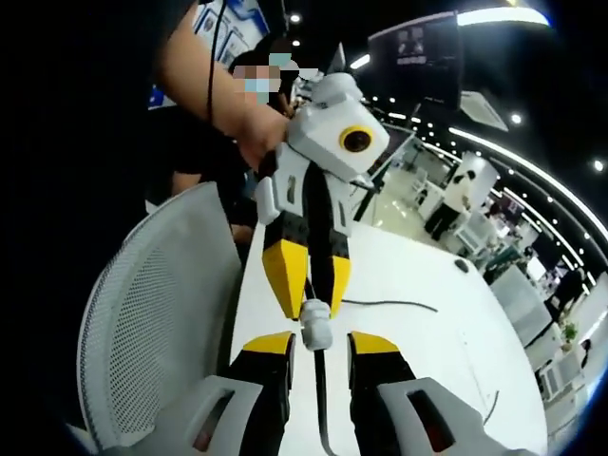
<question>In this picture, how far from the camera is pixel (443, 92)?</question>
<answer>38.5 centimetres</answer>
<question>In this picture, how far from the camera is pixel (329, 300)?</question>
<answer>13.7 centimetres</answer>
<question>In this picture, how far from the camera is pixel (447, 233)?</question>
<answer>289.3 centimetres</answer>
